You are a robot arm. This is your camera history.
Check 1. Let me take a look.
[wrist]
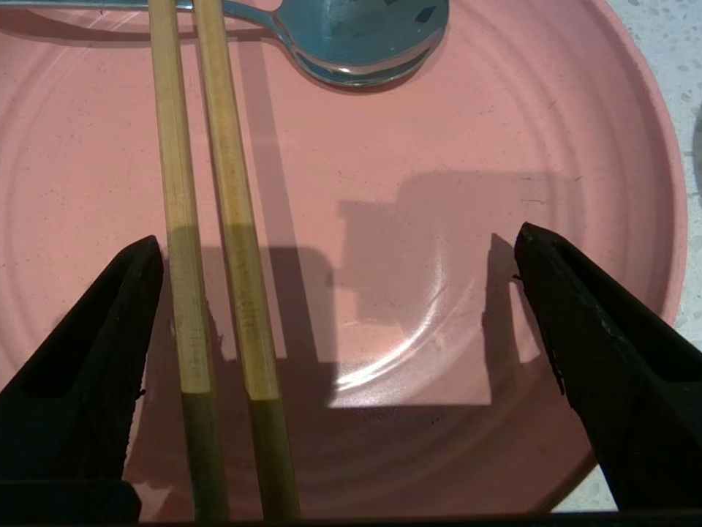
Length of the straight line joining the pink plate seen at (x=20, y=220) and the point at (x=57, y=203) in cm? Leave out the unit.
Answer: 1.2
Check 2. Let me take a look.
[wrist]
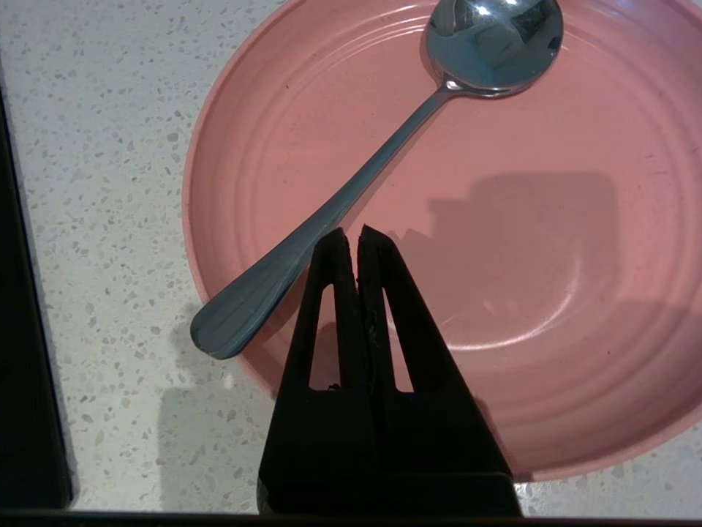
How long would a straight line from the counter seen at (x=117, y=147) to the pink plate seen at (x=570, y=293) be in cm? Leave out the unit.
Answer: 19.9
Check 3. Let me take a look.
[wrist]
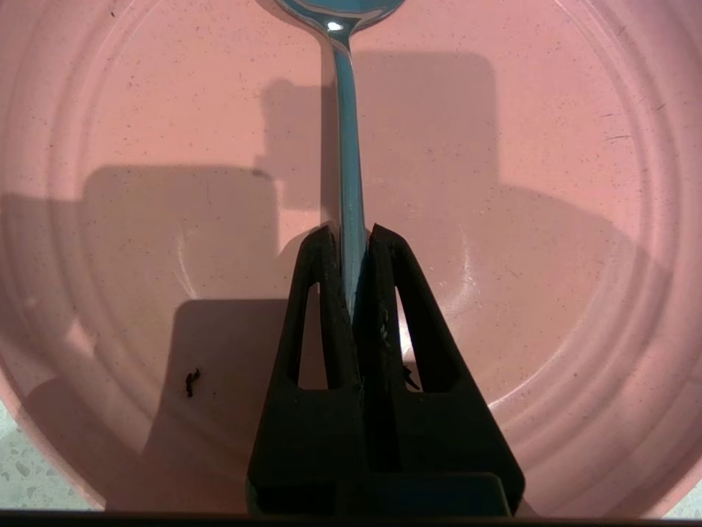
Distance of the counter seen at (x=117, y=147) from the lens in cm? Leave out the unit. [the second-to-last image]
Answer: 21.0
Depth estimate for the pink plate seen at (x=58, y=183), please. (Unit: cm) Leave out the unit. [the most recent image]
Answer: 12.3
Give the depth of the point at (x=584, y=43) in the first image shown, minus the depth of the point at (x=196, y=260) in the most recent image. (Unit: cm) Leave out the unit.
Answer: 2.2
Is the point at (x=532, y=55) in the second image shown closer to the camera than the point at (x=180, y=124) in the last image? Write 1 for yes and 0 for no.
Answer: 0
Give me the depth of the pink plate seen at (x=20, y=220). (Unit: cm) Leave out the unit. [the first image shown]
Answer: 14.2
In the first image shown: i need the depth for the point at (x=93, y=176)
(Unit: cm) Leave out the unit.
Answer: 15.0
